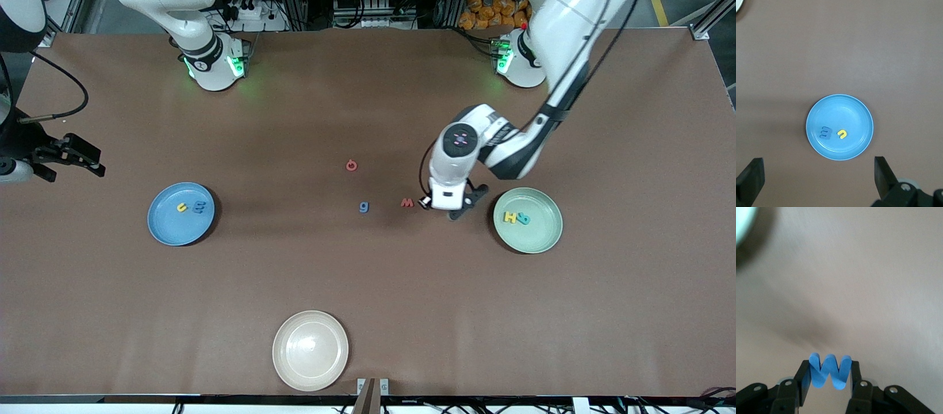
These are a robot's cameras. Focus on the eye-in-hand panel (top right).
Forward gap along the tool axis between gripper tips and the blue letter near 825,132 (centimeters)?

39.1

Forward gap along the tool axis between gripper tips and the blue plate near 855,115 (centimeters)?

39.2

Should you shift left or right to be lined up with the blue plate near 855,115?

right

